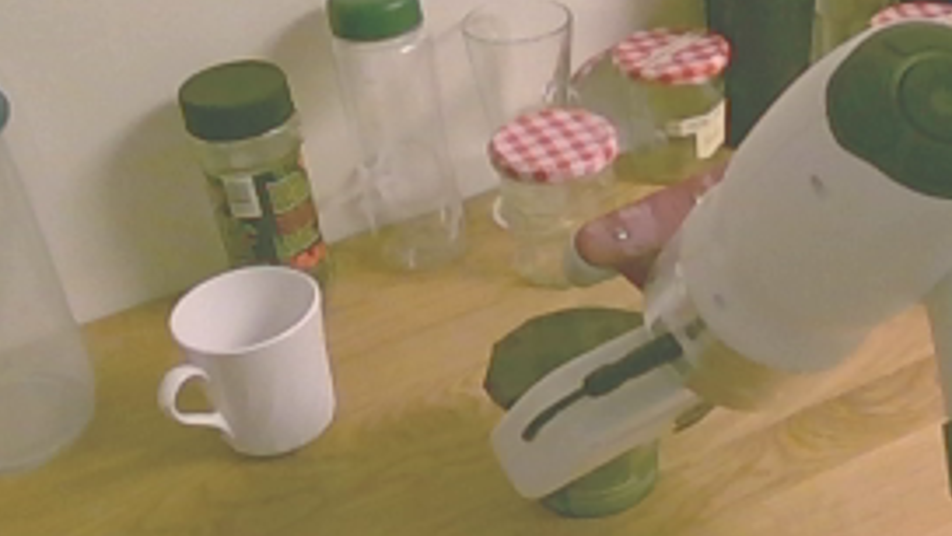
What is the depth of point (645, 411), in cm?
56.8
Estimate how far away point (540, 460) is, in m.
0.574
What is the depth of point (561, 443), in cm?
56.1
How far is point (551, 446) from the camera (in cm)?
56.6
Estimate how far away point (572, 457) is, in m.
0.566
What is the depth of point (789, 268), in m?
0.485
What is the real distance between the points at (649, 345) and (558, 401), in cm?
4.5
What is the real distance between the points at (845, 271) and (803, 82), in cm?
6.6
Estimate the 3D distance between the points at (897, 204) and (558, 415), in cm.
17.3
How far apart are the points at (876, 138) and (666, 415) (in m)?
0.207
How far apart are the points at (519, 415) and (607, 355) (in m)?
0.046
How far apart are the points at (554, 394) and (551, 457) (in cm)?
2.9
